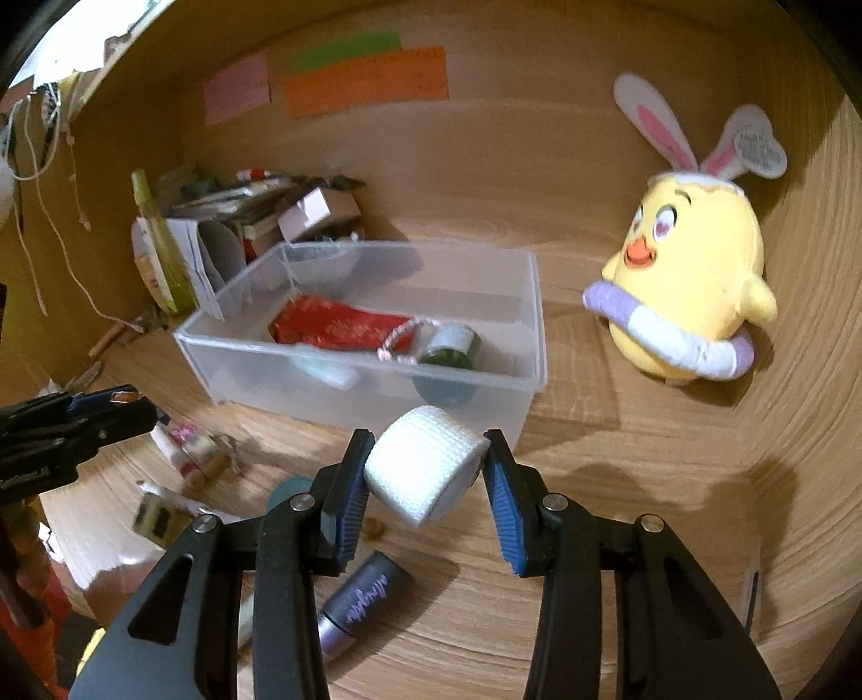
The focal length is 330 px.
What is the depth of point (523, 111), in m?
0.26
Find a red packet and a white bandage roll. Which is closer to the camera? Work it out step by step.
Red packet: at (318, 322), depth ≈ 29.4 cm
White bandage roll: at (426, 457), depth ≈ 9.1 cm
Comparison: 9.1 < 29.4
Closer to the camera: white bandage roll
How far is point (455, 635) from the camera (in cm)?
12.4
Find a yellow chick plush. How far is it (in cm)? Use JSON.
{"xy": [683, 282], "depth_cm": 17.3}
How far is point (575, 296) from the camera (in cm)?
35.1
